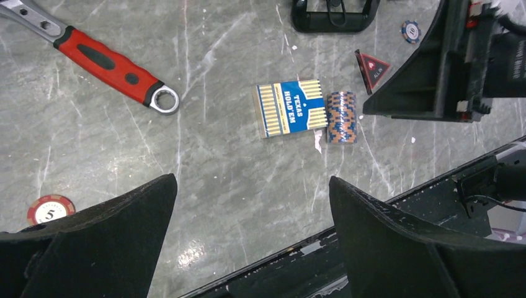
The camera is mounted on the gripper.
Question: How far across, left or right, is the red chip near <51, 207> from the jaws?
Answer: 8.2 inches to the left

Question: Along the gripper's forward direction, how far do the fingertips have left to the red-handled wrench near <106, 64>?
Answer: 6.5 inches

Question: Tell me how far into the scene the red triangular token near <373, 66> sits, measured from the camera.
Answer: 16.0 inches

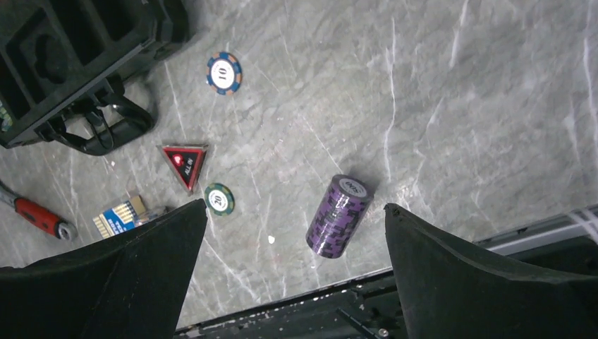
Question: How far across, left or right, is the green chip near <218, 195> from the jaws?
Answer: 3.6 inches to the left

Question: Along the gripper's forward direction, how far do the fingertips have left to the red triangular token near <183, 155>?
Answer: 5.9 inches

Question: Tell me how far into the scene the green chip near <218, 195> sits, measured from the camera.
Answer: 13.8 inches

